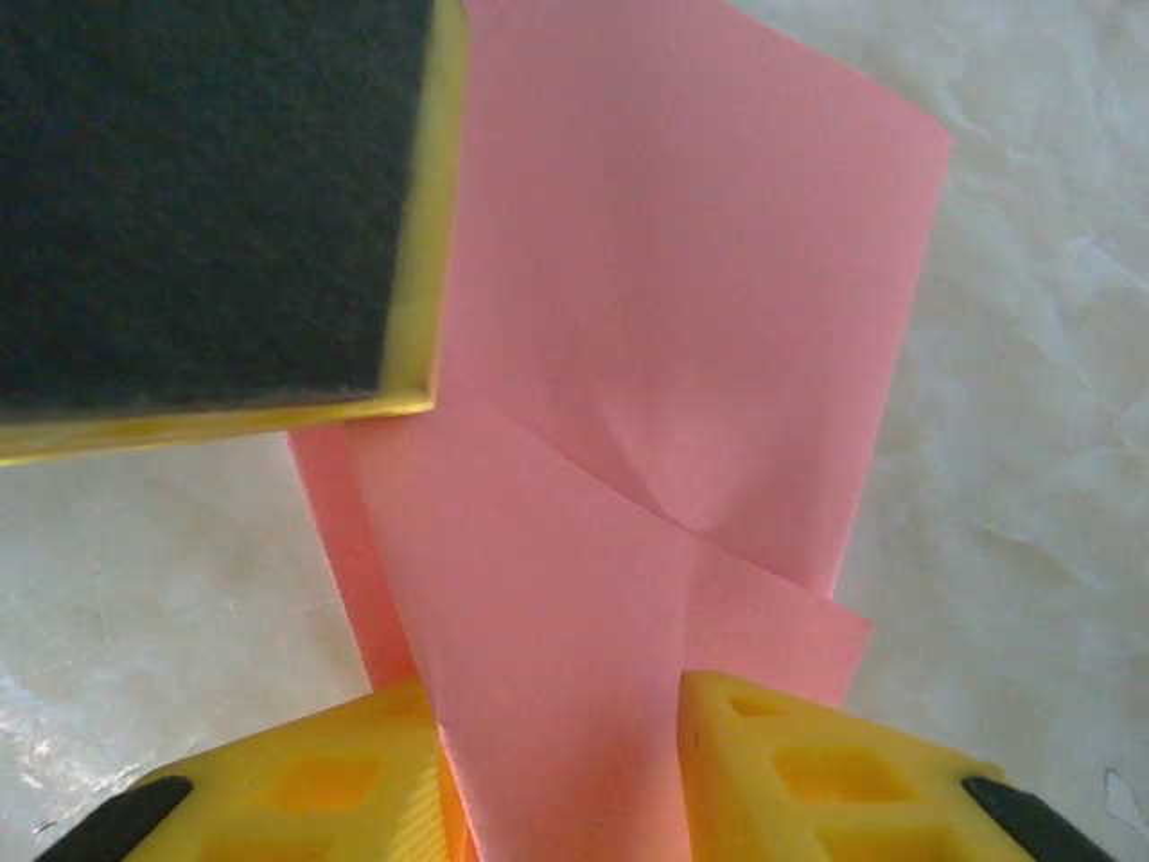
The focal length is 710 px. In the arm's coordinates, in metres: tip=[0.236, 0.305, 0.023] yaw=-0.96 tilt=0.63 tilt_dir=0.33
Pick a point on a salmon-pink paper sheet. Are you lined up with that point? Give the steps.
Salmon-pink paper sheet: at (616, 510)
Going straight down, the gripper lands at: (565, 691)
Error right in the image ≈ 0.009 m
Error up in the image ≈ 0.027 m
Image right, in the arm's axes = (cos(yaw), sin(yaw)) = (cos(-0.96), sin(-0.96)) = (0.574, -0.819)
Image up, in the arm's axes = (-sin(yaw), cos(yaw)) = (0.819, 0.574)
Move = error right × image right + error up × image up = 0.009 × (0.574, -0.819) + 0.027 × (0.819, 0.574) = (0.027, 0.008) m
Target = tip + move = (0.236, 0.305) + (0.027, 0.008) = (0.263, 0.313) m
Length of the move = √(0.027² + 0.008²) = 0.028 m
Lined up (within 0.02 m)? 0.028 ≥ 0.02, so no
